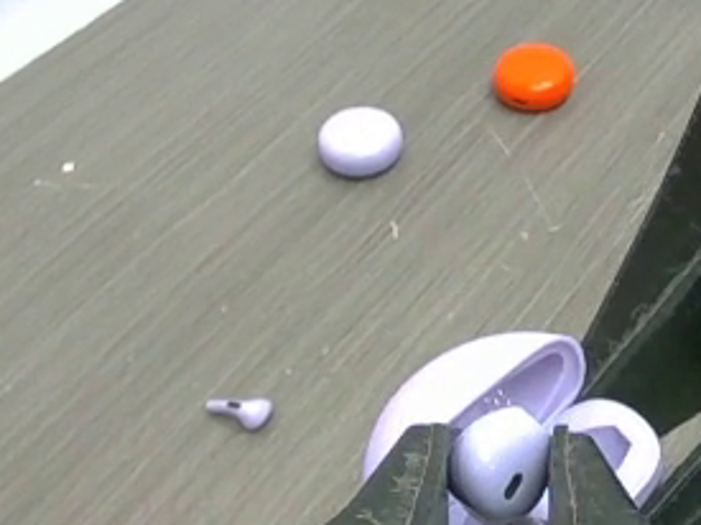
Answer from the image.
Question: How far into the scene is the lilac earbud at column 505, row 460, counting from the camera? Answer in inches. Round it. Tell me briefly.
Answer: Roughly 5 inches from the viewpoint.

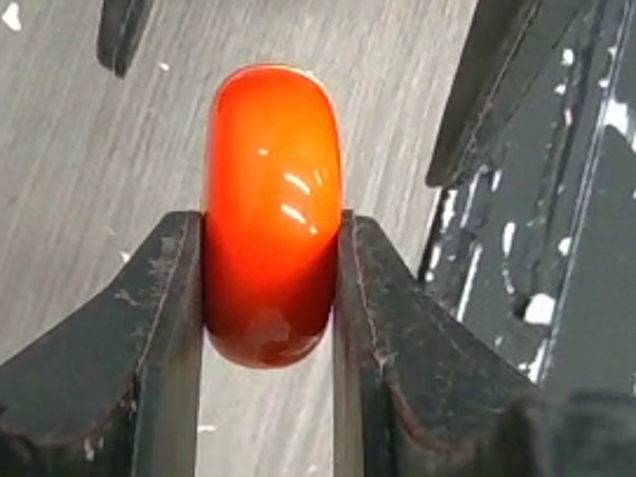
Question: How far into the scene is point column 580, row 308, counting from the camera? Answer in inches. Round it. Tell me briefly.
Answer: Roughly 16 inches from the viewpoint.

